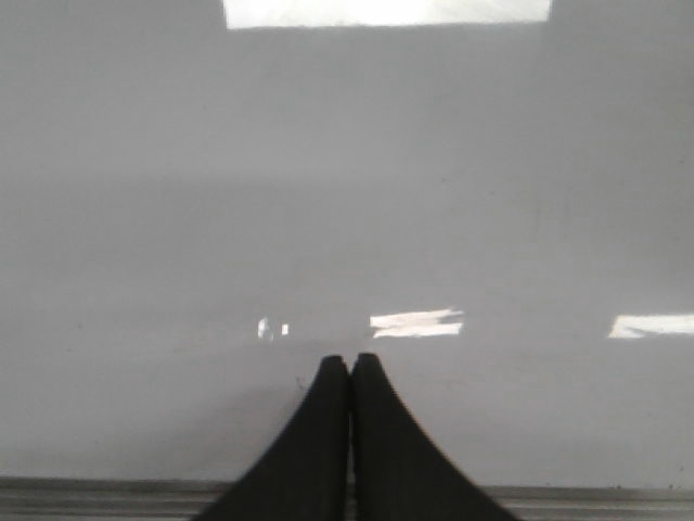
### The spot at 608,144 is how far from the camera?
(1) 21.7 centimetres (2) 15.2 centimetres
2

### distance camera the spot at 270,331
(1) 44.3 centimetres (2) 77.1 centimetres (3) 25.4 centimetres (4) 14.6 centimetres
4

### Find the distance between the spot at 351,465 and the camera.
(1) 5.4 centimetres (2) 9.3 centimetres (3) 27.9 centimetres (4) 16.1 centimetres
2

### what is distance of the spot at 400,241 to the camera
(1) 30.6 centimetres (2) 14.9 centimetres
2

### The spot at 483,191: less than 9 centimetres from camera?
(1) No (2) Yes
1

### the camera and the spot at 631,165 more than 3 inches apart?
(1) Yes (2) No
1

